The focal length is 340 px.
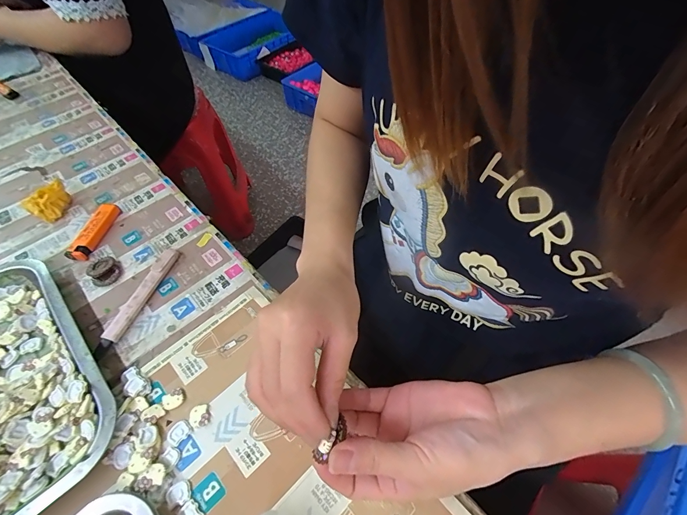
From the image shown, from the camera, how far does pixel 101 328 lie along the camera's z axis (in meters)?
0.338

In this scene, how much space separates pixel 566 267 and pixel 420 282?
4.72 inches

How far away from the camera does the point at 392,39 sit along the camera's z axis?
14.4 cm

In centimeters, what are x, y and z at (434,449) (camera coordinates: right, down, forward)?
(5.1, 10.8, 19.0)

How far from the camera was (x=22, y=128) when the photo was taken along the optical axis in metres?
0.546

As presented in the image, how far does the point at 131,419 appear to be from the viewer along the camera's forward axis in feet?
0.901

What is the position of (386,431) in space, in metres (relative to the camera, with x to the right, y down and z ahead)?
(0.030, 0.120, 0.232)

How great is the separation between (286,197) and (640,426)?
4.630 feet

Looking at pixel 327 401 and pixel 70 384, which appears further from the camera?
pixel 70 384

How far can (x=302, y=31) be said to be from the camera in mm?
279

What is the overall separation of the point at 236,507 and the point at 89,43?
2.704ft

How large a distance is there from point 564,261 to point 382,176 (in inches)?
4.99

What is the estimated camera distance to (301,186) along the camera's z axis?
5.127 feet

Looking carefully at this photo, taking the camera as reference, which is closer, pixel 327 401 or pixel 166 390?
pixel 327 401

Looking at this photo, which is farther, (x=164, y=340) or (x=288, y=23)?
(x=164, y=340)

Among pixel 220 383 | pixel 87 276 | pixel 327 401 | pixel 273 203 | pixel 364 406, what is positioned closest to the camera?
pixel 327 401

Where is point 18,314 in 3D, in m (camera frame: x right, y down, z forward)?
(-0.320, 0.056, 0.331)

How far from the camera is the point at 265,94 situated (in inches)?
82.26

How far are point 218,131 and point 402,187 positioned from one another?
118.6 centimetres

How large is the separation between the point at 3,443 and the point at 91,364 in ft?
0.239

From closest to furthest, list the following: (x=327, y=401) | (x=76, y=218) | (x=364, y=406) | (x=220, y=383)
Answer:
(x=327, y=401) < (x=364, y=406) < (x=220, y=383) < (x=76, y=218)

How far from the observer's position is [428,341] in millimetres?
331

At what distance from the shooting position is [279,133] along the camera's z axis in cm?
180.9
